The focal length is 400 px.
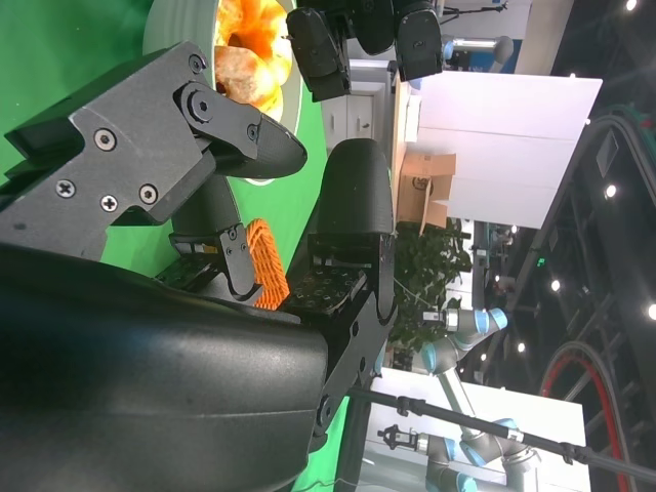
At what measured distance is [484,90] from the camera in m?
2.175

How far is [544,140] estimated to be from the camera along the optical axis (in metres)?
2.246

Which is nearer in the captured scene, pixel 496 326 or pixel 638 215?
pixel 496 326

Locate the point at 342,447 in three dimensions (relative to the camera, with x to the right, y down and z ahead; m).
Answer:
(0.026, 0.553, 1.081)

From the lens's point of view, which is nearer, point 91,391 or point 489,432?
point 91,391

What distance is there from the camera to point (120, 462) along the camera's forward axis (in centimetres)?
6.6

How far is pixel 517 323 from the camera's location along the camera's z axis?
5.307 metres

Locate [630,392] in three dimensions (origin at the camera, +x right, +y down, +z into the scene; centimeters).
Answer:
(246.8, 122.1, 326.6)

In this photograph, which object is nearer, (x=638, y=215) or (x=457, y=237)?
(x=638, y=215)

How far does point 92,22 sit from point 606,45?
537.7cm

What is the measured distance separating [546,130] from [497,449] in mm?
1698

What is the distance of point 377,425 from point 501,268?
4428 mm

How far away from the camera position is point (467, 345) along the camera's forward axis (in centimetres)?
133.8

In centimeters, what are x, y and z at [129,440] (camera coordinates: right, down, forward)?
(-3.4, 3.3, 6.6)

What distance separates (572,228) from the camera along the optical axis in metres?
4.488

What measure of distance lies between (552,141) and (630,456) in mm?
2614

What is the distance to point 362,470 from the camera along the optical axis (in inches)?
58.20

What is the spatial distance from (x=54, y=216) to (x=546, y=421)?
6.444ft

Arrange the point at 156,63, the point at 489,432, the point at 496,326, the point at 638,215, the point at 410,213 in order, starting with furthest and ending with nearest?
the point at 638,215 → the point at 410,213 → the point at 496,326 → the point at 489,432 → the point at 156,63

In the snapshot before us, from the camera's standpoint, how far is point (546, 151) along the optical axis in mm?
2276

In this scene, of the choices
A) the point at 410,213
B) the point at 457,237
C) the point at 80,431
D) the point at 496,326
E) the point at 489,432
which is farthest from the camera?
the point at 457,237

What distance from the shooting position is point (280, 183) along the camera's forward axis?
659 mm

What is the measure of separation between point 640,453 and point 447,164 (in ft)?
9.058
